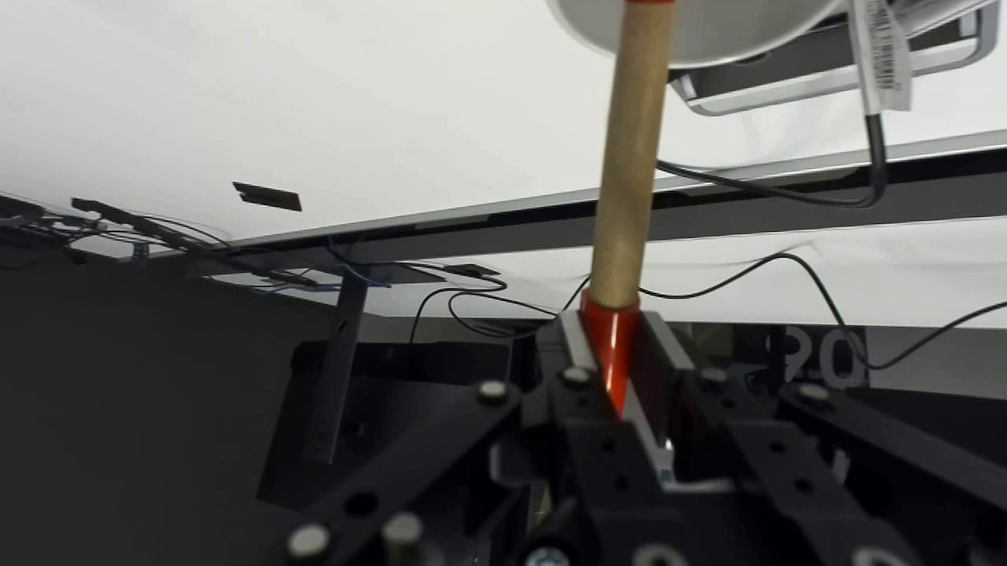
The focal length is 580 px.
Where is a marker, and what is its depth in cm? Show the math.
Location: (629, 165)
Edges: (598, 201), (651, 207)
Size in pixels = √((651 - 598)² + (207 - 201)²) = 53 px
Actual size ≈ 1.4 cm
Depth = focal length · actual size / size in pixels = 580 · 1.4 / 53 = 15.3 cm
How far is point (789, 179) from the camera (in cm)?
50.1
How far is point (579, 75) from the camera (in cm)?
38.9
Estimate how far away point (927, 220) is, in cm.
54.6
